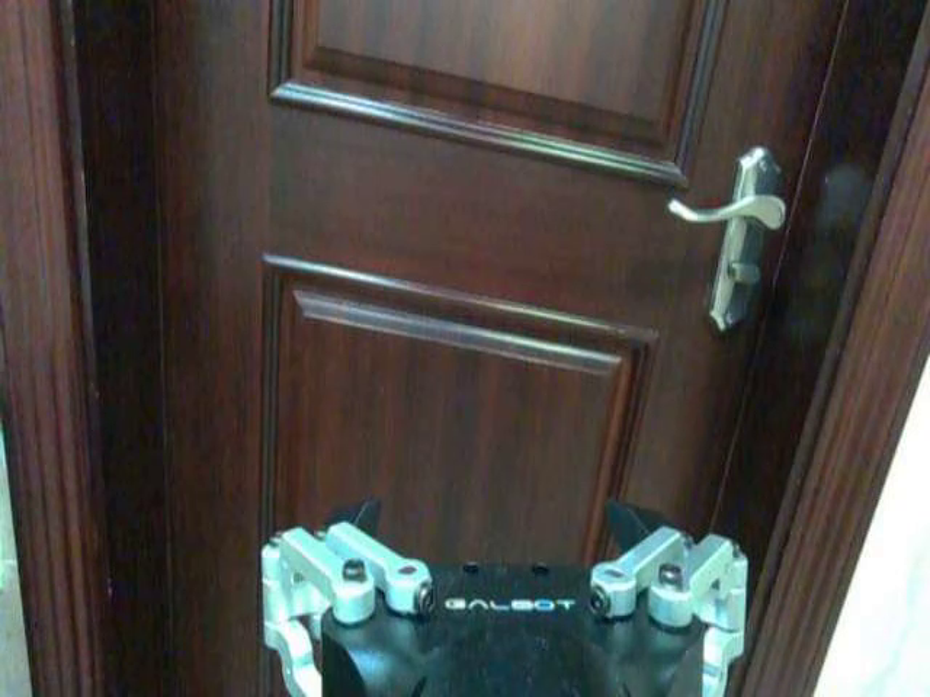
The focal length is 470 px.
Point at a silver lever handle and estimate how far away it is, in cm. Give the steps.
Position in the image: (763, 206)
Opposite edges: (672, 212), (785, 212)
Size in pixels = 785 - 672 = 113 px
True size ~ 11.4 cm
Depth = focal length * true size / size in pixels = 470 * 11.4 / 113 = 47.4 cm
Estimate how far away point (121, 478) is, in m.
0.49
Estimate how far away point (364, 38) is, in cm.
47.5
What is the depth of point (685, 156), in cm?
50.2
